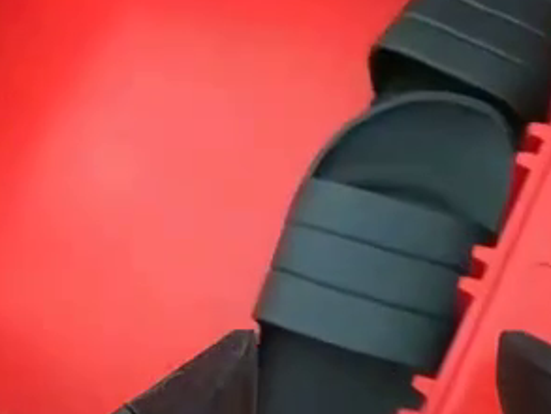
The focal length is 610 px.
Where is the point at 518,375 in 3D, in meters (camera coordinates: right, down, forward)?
(0.038, 0.026, 0.090)

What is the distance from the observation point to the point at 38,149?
0.301 metres

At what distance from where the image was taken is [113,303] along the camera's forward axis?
263 millimetres

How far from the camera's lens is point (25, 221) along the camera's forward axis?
290 millimetres

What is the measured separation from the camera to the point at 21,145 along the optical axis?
0.305m

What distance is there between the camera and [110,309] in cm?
26.2

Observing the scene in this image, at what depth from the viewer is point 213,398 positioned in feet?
0.250

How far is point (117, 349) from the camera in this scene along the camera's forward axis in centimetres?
25.5

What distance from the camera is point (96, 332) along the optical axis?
0.260 m

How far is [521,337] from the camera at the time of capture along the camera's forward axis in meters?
0.096
